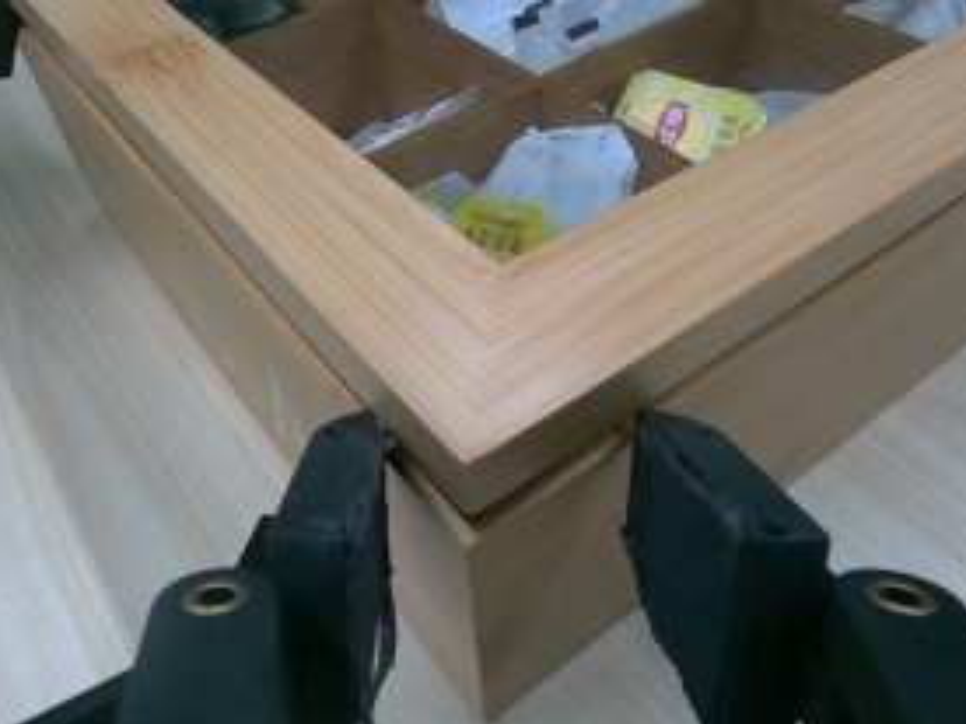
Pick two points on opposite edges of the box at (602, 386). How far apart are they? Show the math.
Actual span ≈ 12.7 cm
Edges: (602, 50), (602, 631)
Span in the image = 631 - 50 = 581 px
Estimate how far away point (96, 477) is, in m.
0.201
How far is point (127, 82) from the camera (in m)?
0.132
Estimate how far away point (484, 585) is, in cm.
9.4
